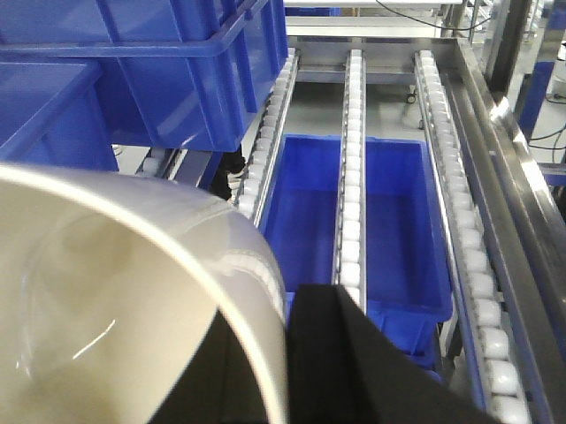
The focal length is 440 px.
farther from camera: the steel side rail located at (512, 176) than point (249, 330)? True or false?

True.

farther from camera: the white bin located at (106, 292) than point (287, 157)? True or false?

False.

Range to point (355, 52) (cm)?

Along the camera's viewing axis, point (355, 52) is 96.0 centimeters out.

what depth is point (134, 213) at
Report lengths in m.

In this image, the depth of point (134, 213) is roughly 0.080 meters.

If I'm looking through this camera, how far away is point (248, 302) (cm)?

Measured from the camera, point (248, 302) is 8.4 centimeters away.

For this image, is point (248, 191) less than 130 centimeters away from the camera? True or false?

True.

